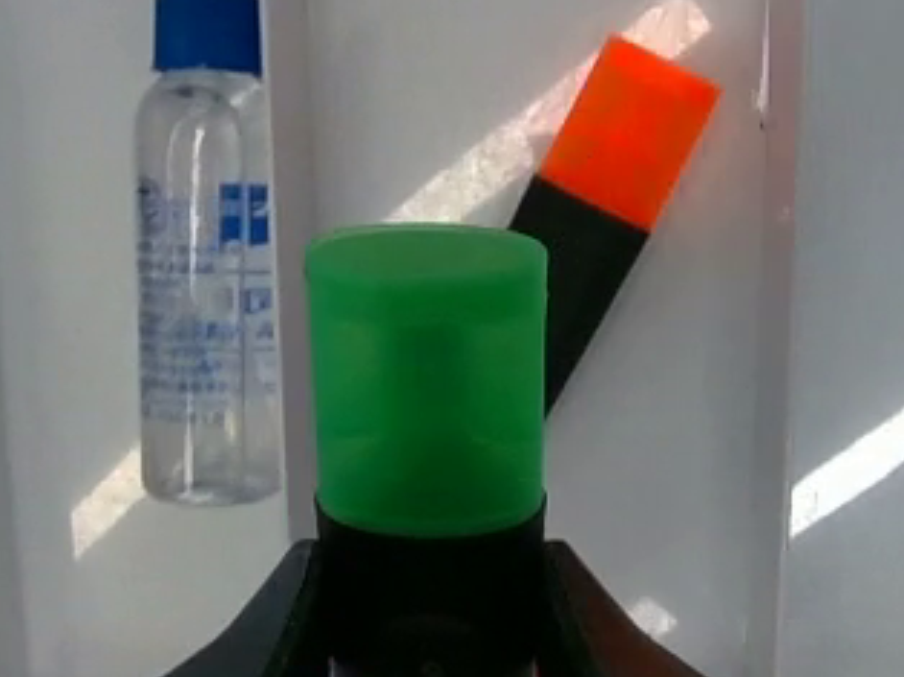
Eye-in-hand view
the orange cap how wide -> Approx. 0.025 metres
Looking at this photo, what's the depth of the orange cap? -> Approx. 0.231 metres
